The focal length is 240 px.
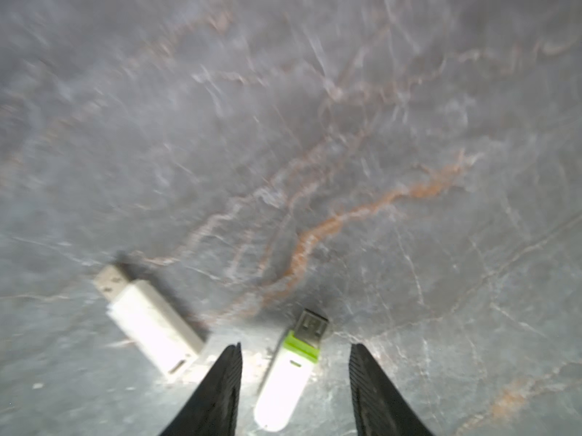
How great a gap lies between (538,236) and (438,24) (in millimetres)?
91

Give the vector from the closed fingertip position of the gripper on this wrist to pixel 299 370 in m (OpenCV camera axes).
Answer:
(0.001, 0.012, 0.011)

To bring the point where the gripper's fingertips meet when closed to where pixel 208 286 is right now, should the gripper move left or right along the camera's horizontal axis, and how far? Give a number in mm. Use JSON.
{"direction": "left", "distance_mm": 40}

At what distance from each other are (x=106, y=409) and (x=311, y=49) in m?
0.182

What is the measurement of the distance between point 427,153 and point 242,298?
9.9 centimetres

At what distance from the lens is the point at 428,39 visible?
9.5 centimetres

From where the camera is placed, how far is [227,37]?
10.0 cm

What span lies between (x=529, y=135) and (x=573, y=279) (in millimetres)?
61

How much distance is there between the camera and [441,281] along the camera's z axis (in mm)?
105

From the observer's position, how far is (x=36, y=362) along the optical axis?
121mm

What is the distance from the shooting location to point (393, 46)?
3.80 inches

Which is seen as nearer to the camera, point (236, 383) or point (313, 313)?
point (236, 383)

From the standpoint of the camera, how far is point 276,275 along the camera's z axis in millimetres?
109

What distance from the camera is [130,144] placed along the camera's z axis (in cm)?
10.7

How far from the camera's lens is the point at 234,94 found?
10.2 centimetres

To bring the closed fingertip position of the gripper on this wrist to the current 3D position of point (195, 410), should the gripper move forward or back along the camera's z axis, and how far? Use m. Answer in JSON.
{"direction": "back", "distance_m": 0.032}

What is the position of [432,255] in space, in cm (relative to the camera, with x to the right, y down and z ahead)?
(6.1, 1.5, 10.4)

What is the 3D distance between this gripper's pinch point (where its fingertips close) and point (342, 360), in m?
0.029

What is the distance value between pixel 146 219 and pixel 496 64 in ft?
0.517

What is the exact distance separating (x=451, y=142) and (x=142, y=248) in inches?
5.51

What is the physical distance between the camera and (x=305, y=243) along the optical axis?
0.351ft

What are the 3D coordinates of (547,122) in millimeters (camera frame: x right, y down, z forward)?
(103, -36, 96)

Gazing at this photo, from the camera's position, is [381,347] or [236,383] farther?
[381,347]

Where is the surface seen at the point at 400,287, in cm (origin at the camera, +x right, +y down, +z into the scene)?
(4.8, 2.8, 10.7)
